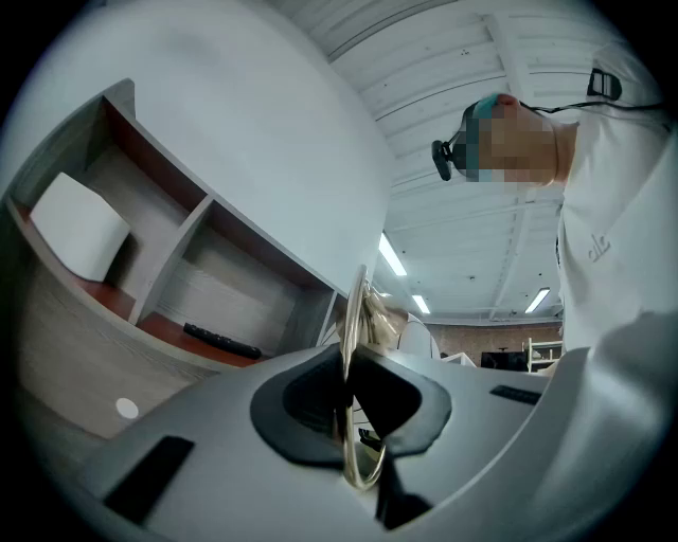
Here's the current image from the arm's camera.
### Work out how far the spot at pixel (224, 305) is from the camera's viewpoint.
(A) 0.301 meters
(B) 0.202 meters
(A) 0.301 meters

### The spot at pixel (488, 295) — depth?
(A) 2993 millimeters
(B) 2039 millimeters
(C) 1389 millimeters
(A) 2993 millimeters

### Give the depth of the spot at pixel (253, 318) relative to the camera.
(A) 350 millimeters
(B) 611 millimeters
(A) 350 millimeters

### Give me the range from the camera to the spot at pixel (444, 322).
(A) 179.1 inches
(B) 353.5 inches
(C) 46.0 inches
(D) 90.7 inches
(A) 179.1 inches

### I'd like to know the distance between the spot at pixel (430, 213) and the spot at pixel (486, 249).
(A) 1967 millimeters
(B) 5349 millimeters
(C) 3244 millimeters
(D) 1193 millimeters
(D) 1193 millimeters

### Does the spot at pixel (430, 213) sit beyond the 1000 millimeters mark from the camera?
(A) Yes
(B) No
(A) Yes

